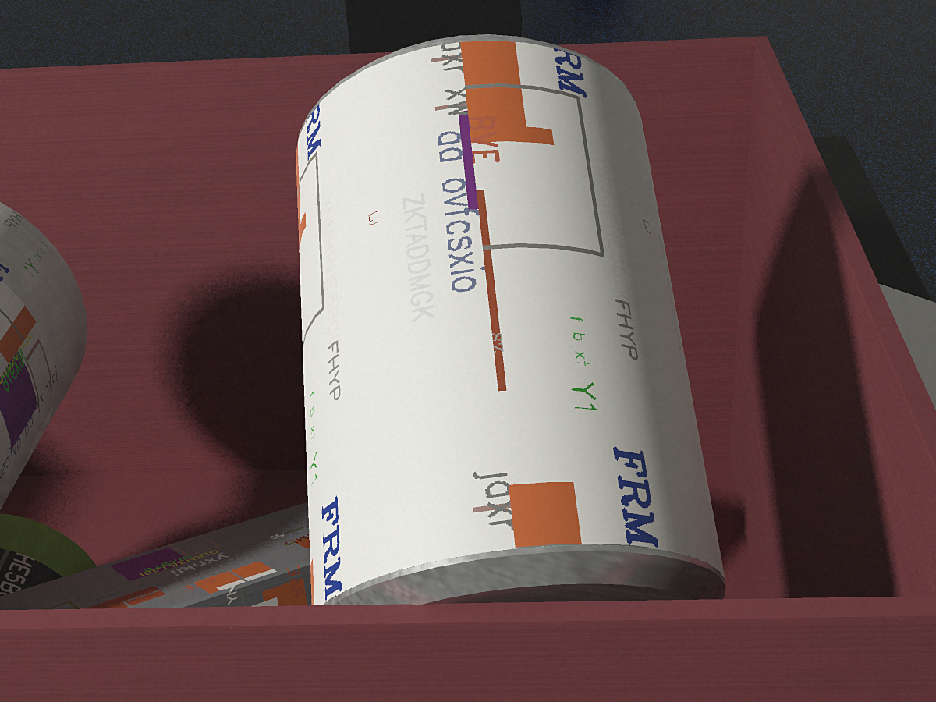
Q1. From this vantage point, how far off is the surface at x=774, y=239? Roughly is fine.
A1. 39 cm

Q2. So how far away from us is the can at pixel x=493, y=339 in this picture? Roughly is fine.
A2. 22 cm

Q3. What is the distance between the camera and the surface at x=213, y=262? Roughly is fine.
A3. 46 cm

Q4. Determine the distance from the can at pixel x=493, y=339 to the surface at x=772, y=207. Roughly is fine.
A4. 20 cm

Q5. Out of the surface at x=160, y=660 and the surface at x=34, y=588, which one is the farther away?
A5. The surface at x=34, y=588

